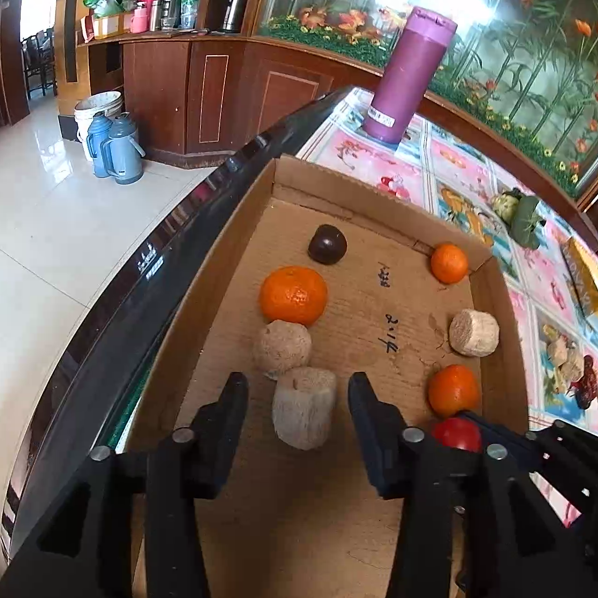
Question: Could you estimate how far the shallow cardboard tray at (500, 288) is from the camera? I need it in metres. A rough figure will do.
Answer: 0.19

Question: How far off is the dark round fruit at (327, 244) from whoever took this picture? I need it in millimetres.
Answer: 180

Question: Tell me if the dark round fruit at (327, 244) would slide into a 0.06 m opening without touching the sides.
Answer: Yep.

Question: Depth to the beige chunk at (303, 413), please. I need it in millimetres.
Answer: 110

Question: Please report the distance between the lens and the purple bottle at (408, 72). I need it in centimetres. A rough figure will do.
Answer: 26

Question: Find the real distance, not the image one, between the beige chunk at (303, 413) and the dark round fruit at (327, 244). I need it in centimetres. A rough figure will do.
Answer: 11

